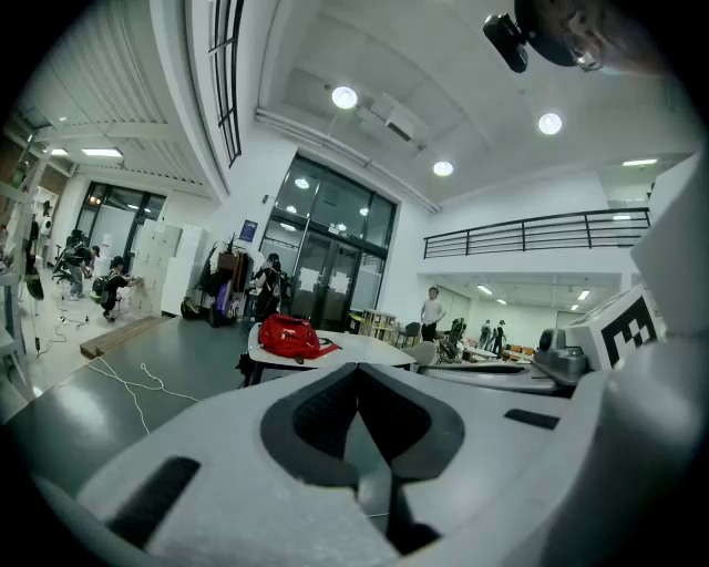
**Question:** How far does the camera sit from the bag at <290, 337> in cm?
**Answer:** 90 centimeters.

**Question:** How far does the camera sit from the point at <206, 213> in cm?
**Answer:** 258 centimeters.

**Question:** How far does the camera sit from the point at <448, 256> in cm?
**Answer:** 466 centimeters.

